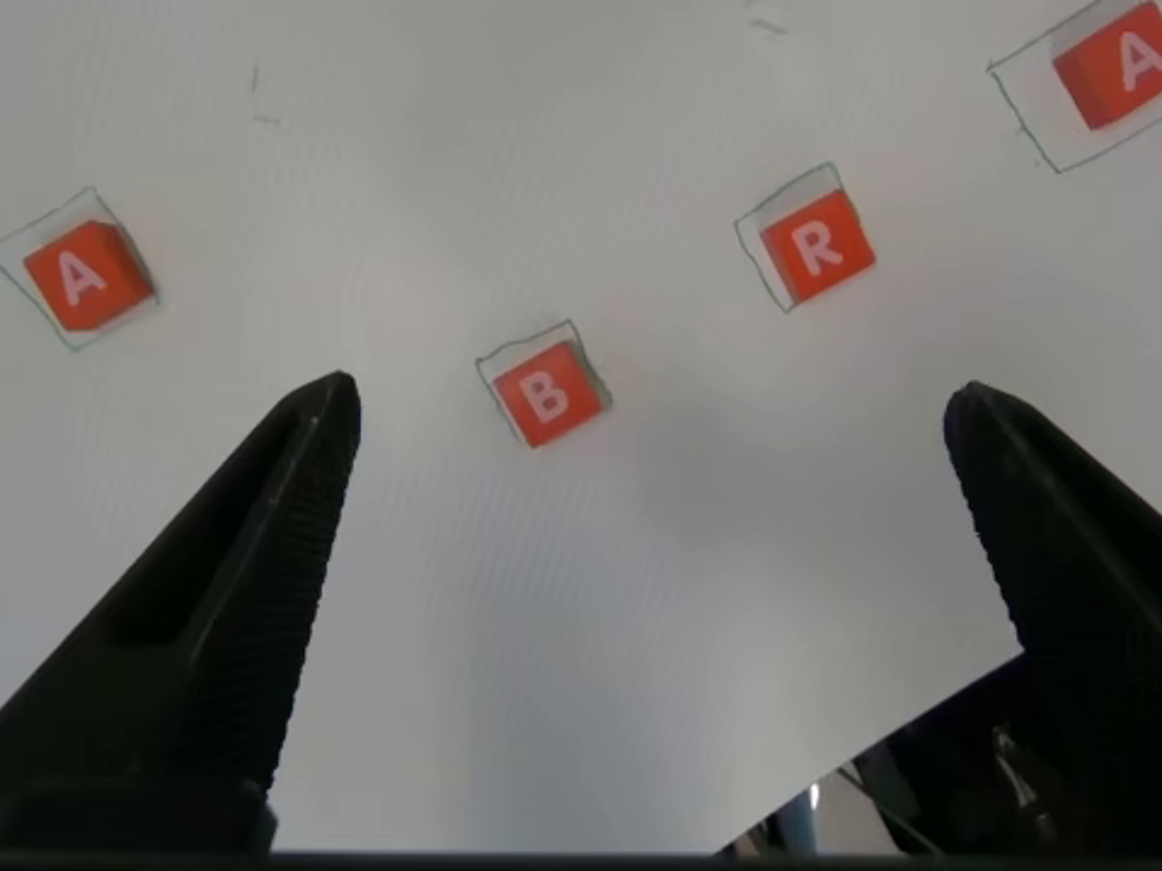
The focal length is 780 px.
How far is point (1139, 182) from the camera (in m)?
0.284
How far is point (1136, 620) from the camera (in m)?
0.081
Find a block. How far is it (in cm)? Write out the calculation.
Position in the image: (85, 274)
Edges: (43, 301), (131, 254)
Span in pixels = sqrt((131 - 43)^2 + (301 - 254)^2) = 100 px
Physical span: about 3.5 cm
Depth = focal length * physical span / span in pixels = 780 * 3.5 / 100 = 27.3 cm
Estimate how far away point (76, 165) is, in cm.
28.8
